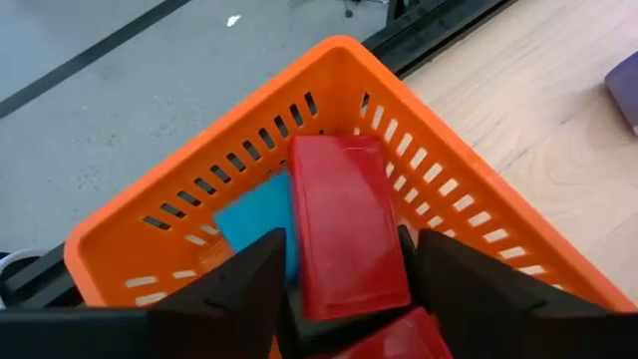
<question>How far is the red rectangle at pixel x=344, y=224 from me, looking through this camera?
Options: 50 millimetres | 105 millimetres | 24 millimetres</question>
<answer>105 millimetres</answer>
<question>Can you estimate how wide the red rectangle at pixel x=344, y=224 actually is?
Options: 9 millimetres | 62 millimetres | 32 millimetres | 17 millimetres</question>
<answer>32 millimetres</answer>
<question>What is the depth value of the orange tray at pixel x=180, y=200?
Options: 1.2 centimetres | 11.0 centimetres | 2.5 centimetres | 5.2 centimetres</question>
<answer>11.0 centimetres</answer>
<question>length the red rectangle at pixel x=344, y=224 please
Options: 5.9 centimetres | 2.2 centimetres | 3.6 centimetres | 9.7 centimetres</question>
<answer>5.9 centimetres</answer>
